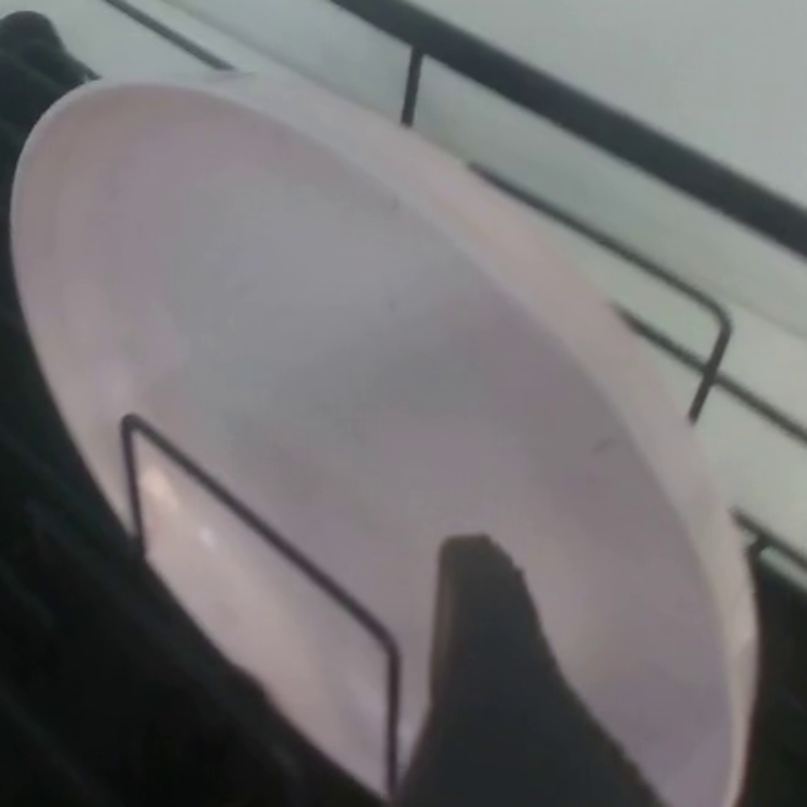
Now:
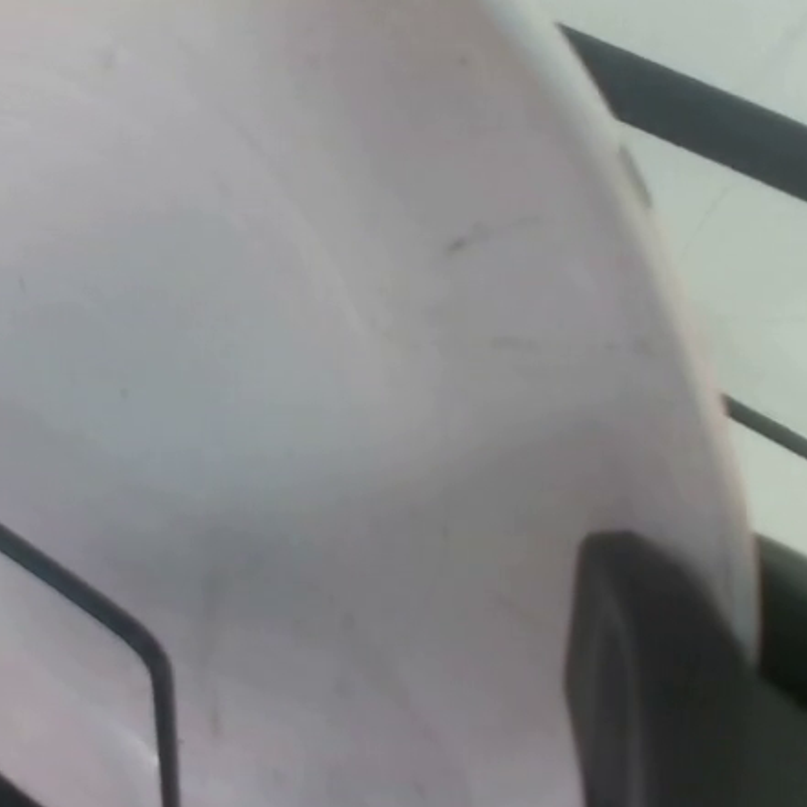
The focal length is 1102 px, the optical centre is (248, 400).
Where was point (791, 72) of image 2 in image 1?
out of view
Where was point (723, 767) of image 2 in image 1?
on the gripper
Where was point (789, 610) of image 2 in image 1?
on the gripper
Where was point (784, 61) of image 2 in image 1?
out of view
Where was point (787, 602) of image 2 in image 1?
on the gripper
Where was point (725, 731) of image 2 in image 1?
on the gripper
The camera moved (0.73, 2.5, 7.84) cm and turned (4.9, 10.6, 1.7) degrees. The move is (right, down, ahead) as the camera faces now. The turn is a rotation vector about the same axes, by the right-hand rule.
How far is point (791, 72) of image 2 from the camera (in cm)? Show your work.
Same point in image 1: out of view, so can't triangulate
Estimated depth ≈ 25.3 cm
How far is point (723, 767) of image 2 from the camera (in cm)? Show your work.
Same point in image 1: it moves with the camera, so can't triangulate
Estimated depth ≈ 7.0 cm
